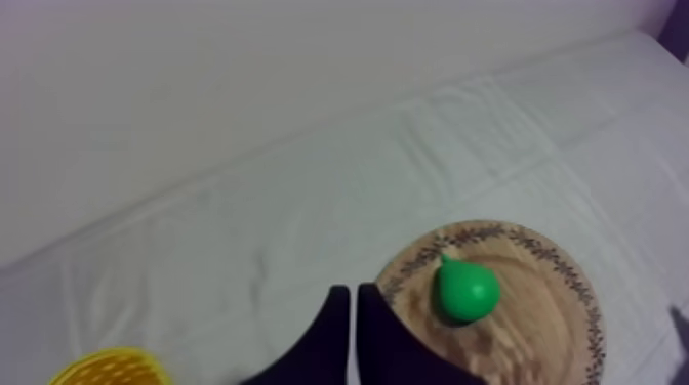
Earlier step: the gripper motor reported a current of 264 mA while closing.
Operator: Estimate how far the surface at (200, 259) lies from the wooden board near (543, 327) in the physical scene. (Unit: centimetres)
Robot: 48.0 cm
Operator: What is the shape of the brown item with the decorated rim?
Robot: Round and flat
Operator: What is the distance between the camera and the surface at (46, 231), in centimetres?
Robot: 51.0 cm
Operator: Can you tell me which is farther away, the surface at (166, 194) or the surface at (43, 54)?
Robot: the surface at (166, 194)
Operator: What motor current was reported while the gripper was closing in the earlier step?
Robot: 264 mA
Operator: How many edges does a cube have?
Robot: A cube has twelve edges.
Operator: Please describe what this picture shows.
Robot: A gripper is positioned above a pale, creased surface on which a green pear-like object rests on a round, patterned-rim plate, with part of a yellow item visible at the lower edge.
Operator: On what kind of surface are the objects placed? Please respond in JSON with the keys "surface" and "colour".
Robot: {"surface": "creased, sheet-like covering", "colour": "whitish grey"}
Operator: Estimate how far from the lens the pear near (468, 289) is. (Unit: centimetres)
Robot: 44.9 cm
